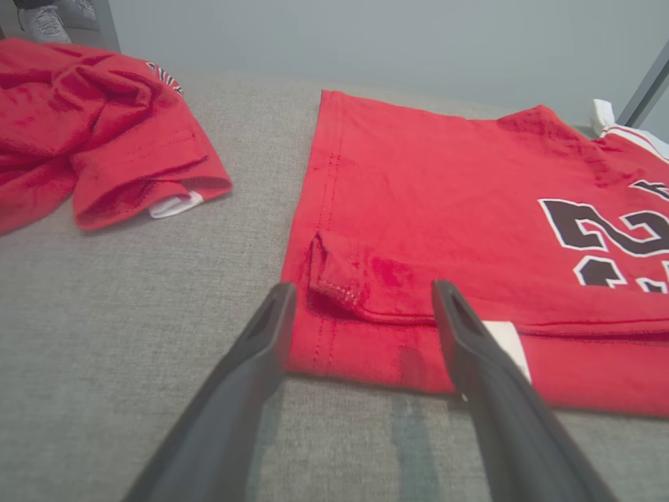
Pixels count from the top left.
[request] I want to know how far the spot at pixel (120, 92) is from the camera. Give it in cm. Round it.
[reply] 18 cm
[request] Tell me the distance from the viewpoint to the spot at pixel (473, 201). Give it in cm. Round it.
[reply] 19 cm
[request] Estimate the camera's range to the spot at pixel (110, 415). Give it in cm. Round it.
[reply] 11 cm
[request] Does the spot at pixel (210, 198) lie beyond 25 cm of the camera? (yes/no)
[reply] no
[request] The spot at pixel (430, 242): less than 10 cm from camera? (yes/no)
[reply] no
